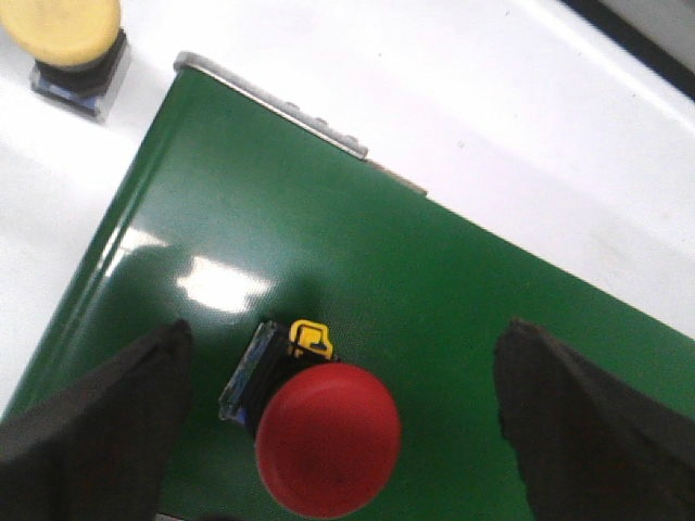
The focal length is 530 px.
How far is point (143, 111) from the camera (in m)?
0.254
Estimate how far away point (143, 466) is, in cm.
9.2
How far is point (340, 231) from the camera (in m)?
0.215
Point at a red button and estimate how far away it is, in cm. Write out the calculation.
Location: (329, 429)
Endpoints: (274, 496), (383, 386)
Span in the image = √((383 − 274)² + (496 − 386)²) = 155 px
True span ≈ 3.8 cm
Distance from the camera = focal length × true span / span in the image = 530 × 3.8 / 155 = 13.0 cm
